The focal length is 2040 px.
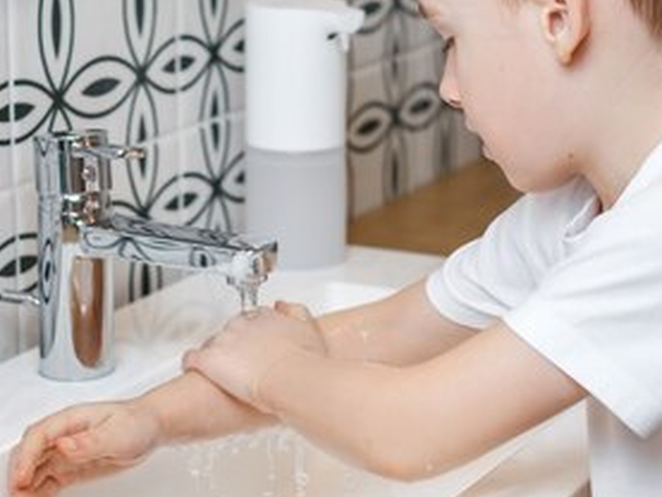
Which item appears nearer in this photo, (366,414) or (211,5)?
(366,414)

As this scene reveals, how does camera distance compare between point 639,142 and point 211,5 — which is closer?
point 639,142

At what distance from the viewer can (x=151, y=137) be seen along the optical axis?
159 centimetres

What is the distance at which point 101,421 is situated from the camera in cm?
128

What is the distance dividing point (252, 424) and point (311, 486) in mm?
145

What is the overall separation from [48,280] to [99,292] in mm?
35

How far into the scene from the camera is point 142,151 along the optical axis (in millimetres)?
1343

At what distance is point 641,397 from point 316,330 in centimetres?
28

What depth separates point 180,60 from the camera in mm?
1611

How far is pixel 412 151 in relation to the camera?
1976 mm

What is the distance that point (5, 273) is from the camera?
1.45 metres

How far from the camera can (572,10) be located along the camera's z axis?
116 centimetres

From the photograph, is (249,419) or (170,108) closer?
(249,419)

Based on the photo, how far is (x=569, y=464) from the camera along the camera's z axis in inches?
49.5

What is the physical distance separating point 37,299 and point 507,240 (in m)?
0.33

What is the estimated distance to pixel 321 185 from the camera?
5.31ft

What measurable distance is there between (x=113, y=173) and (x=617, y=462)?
1.69 ft

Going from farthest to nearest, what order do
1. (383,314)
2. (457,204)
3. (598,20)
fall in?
(457,204) → (383,314) → (598,20)

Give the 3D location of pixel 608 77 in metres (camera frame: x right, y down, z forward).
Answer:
(0.16, -0.10, 1.19)

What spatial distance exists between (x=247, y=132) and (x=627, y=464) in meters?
0.54

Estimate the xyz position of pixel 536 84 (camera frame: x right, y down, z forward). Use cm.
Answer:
(12, -10, 120)

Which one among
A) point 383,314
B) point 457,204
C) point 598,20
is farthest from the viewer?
point 457,204

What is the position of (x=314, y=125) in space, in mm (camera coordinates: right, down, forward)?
(-13, -97, 1596)
